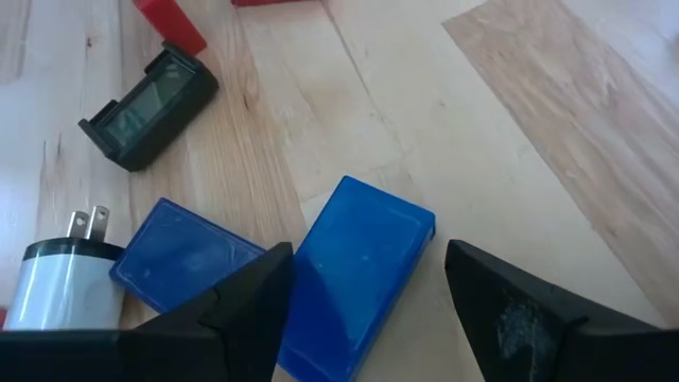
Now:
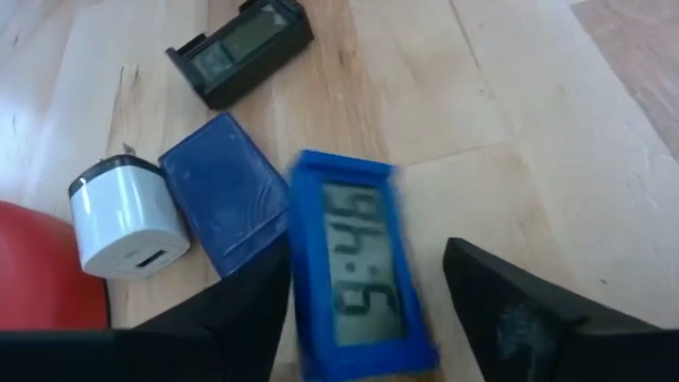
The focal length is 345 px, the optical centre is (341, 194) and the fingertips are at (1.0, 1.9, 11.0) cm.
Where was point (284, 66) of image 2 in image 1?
[195, 119]
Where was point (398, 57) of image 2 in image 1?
[298, 94]
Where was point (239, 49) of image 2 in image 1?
[148, 110]
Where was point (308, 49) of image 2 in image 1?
[215, 98]
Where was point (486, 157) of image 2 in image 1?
[380, 177]
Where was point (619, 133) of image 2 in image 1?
[492, 135]
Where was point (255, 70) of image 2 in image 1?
[166, 128]
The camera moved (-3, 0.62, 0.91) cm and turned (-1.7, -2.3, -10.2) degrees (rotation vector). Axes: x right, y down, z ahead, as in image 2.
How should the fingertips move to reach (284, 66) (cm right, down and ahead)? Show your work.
Match in image 1: (195, 119)
Lens distortion: small
With the camera's turn undone = (195, 119) rotated by (1.7, 2.3, 10.2) degrees = (226, 86)
Parallax in x = 226 - 284 = -58 px
Pixels from centre = 226 - 341 = -115 px
Depth = (focal length · move right - pixels from centre · move ahead) / parallax = (345 · (-3) - (-115) · 0.91) / (-58) = (-1035 - (-104.65)) / (-58) = -930.35 / (-58) = 16.0 cm
Right of the camera = (x - centre x) · depth / focal length = (284 - 341) · 16.0 / 345 = -2.6 cm
Down from the camera = (y - centre y) · depth / focal length = (66 - 194) · 16.0 / 345 = -5.9 cm
Offset = (right, down, depth) - fingertips = (-2.6, -5.9, 16.0) - (1.0, 1.9, 11.0) = (-3.6, -7.8, 5.0) cm
Would closing now pinch that exact spot? no
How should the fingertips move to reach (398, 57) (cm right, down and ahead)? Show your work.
Match in image 1: (298, 94)
Lens distortion: small
With the camera's turn undone = (298, 94) rotated by (1.7, 2.3, 10.2) degrees = (331, 78)
Parallax in x = 331 - 398 = -67 px
Pixels from centre = 331 - 341 = -10 px
Depth = (focal length · move right - pixels from centre · move ahead) / parallax = (345 · (-3) - (-10) · 0.91) / (-67) = (-1035 - (-9.1)) / (-67) = -1025.9 / (-67) = 15.3 cm
Right of the camera = (x - centre x) · depth / focal length = (398 - 341) · 15.3 / 345 = 2.5 cm
Down from the camera = (y - centre y) · depth / focal length = (57 - 194) · 15.3 / 345 = -6.1 cm
Offset = (right, down, depth) - fingertips = (2.5, -6.1, 15.3) - (1.0, 1.9, 11.0) = (1.5, -8.0, 4.3) cm
Would closing now pinch that exact spot? no
